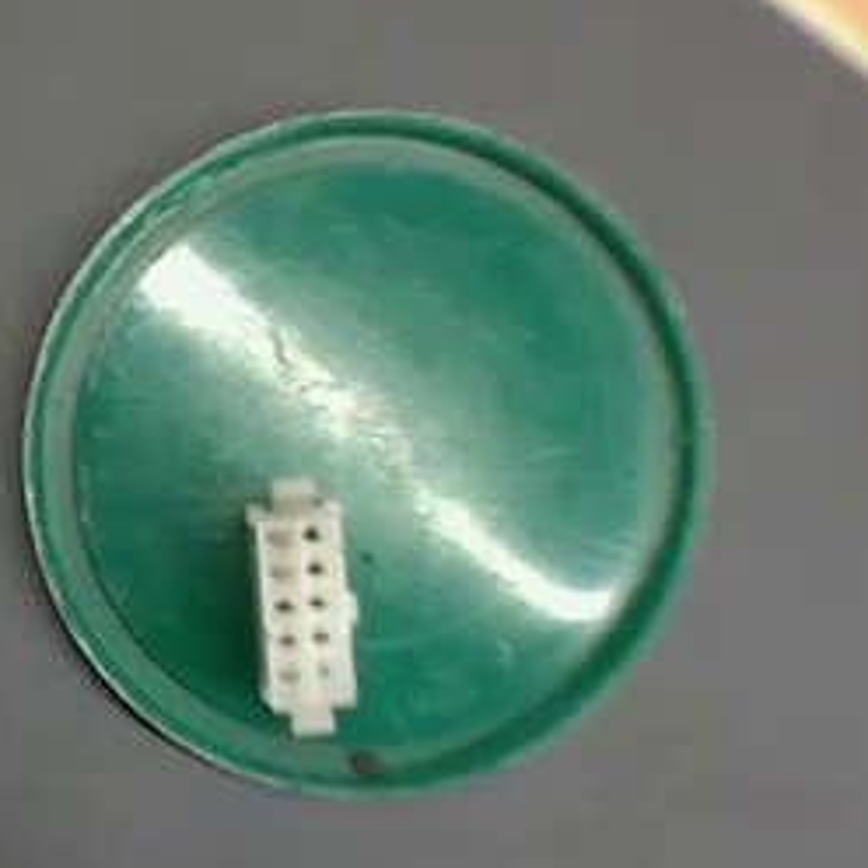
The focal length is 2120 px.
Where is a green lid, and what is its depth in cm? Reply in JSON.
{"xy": [505, 351], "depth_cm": 28.9}
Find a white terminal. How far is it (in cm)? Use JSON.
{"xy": [299, 603], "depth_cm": 26.8}
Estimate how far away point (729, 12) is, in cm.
29.7
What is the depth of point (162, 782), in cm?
28.5
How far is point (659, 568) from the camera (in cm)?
29.4
